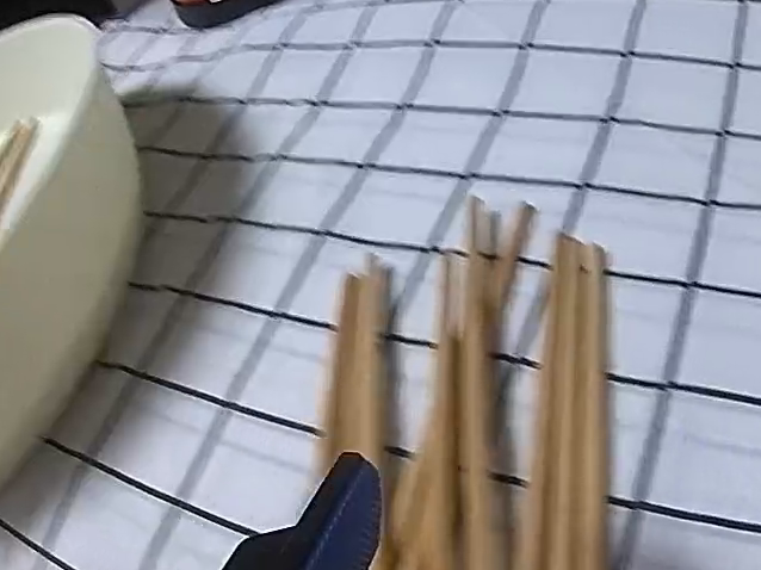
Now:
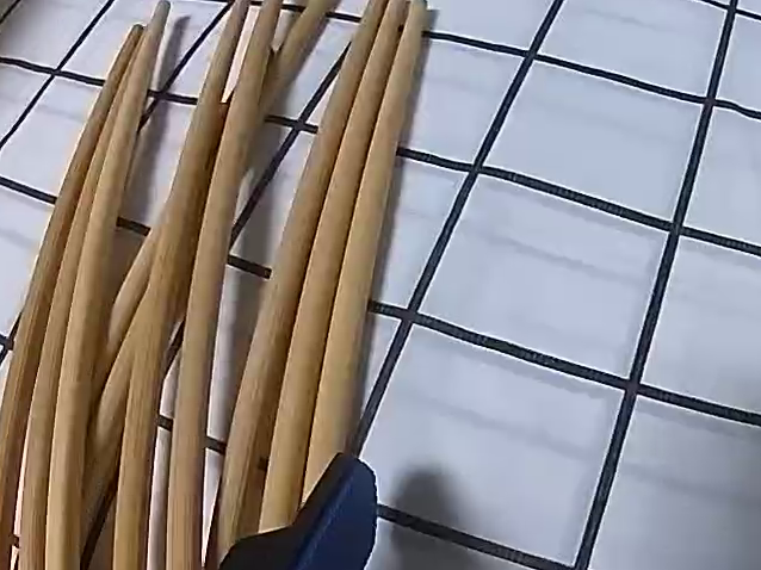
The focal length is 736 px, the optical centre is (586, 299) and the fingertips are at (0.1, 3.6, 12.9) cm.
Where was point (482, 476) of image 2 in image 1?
out of view
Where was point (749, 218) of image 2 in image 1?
out of view
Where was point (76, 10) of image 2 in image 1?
[280, 256]
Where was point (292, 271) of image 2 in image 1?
[544, 476]
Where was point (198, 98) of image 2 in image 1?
[430, 339]
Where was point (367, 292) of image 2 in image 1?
[604, 490]
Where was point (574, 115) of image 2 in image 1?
[733, 332]
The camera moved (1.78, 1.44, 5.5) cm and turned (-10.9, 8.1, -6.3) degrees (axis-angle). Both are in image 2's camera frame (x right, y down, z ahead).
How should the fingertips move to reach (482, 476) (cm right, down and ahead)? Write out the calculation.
In image 1: out of view, so can't triangulate
Estimated depth ≈ 13.3 cm
Right of the camera = (x - centre x) · depth / focal length = (482 - 586) · 13.3 / 736 = -1.9 cm
Down from the camera = (y - centre y) · depth / focal length = (476 - 299) · 13.3 / 736 = 3.2 cm
From the fingertips = (right, down, depth) - fingertips = (-1.9, 3.2, 13.3) - (0.1, 3.6, 12.9) = (-2.0, -0.4, 0.4) cm
Is that point where the fingertips would close? maybe
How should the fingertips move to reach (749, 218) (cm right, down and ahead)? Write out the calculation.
In image 1: out of view, so can't triangulate
Estimated depth ≈ 16.3 cm
Right of the camera = (x - centre x) · depth / focal length = (749 - 586) · 16.3 / 736 = 3.6 cm
Down from the camera = (y - centre y) · depth / focal length = (218 - 299) · 16.3 / 736 = -1.8 cm
From the fingertips = (right, down, depth) - fingertips = (3.6, -1.8, 16.3) - (0.1, 3.6, 12.9) = (3.5, -5.4, 3.4) cm
Is that point where the fingertips would close? no
